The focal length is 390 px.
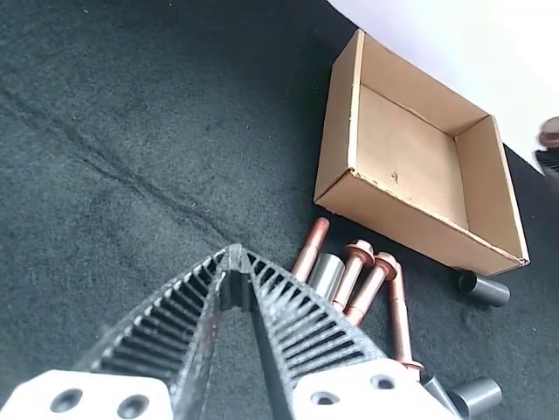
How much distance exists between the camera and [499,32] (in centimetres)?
53.7

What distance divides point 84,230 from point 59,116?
3.61 inches

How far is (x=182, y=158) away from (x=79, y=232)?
93 millimetres

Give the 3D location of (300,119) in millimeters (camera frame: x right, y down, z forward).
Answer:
(19, -88, 393)

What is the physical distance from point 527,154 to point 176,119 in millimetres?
584

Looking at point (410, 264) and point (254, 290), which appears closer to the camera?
point (254, 290)

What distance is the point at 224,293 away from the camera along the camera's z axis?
11.9cm

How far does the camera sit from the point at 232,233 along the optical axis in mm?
280

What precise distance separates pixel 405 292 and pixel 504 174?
201mm

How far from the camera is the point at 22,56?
0.290 meters

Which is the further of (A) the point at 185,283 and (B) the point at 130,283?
(B) the point at 130,283

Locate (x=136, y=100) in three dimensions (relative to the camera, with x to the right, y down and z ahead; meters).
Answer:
(-0.115, -0.085, 0.314)

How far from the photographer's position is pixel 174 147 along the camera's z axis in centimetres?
30.1

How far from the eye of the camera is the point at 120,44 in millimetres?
343

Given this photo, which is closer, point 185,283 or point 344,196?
point 185,283

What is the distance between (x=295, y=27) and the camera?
0.506 m

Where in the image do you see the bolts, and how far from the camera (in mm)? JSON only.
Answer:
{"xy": [355, 272], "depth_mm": 310}

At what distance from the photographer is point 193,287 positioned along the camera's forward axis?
11.4cm
